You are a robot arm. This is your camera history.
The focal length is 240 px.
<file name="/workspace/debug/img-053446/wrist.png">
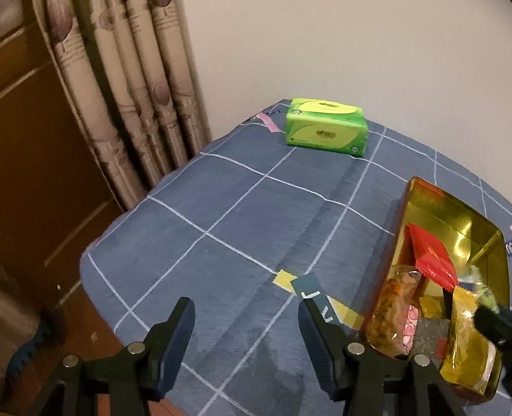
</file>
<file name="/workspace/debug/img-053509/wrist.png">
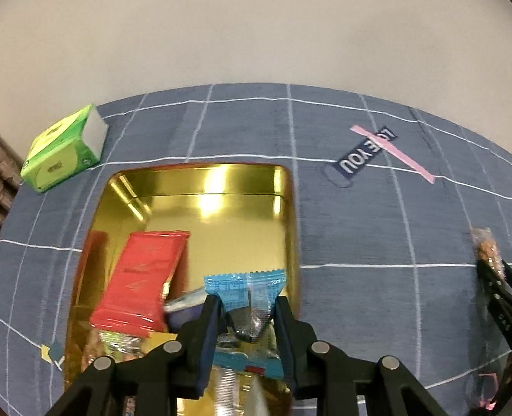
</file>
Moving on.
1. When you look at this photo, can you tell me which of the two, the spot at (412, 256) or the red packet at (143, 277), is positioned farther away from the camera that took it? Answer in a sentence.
From the camera's viewpoint, the farther of the spot at (412, 256) and the red packet at (143, 277) is the spot at (412, 256).
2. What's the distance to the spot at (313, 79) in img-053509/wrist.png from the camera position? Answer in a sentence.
The distance from the camera to the spot at (313, 79) in img-053509/wrist.png comes out to 34.1 cm.
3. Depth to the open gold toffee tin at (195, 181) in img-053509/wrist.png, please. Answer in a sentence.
The distance between the lens and the open gold toffee tin at (195, 181) in img-053509/wrist.png is 22.0 cm.
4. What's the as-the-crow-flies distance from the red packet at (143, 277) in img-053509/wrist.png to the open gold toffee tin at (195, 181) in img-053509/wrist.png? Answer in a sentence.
Measured point to point, the red packet at (143, 277) in img-053509/wrist.png and the open gold toffee tin at (195, 181) in img-053509/wrist.png are 10.2 cm apart.
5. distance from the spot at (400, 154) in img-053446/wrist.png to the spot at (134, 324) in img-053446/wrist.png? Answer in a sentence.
The segment joining the spot at (400, 154) in img-053446/wrist.png and the spot at (134, 324) in img-053446/wrist.png has a length of 48.8 cm.
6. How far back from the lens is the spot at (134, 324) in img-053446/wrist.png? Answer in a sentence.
The spot at (134, 324) in img-053446/wrist.png appears at a camera distance of 19.3 cm.
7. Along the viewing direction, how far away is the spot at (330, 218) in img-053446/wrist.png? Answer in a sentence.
The z-distance from the camera to the spot at (330, 218) in img-053446/wrist.png is 27.5 cm.
